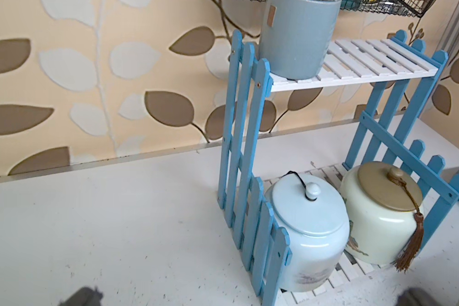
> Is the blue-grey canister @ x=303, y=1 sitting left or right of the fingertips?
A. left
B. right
B.
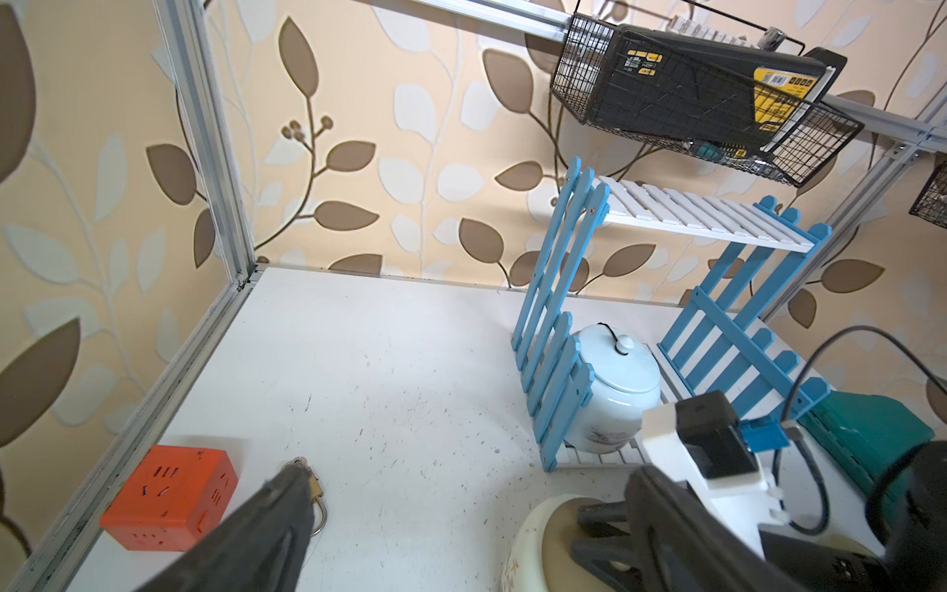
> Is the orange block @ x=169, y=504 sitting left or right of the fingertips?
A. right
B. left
B.
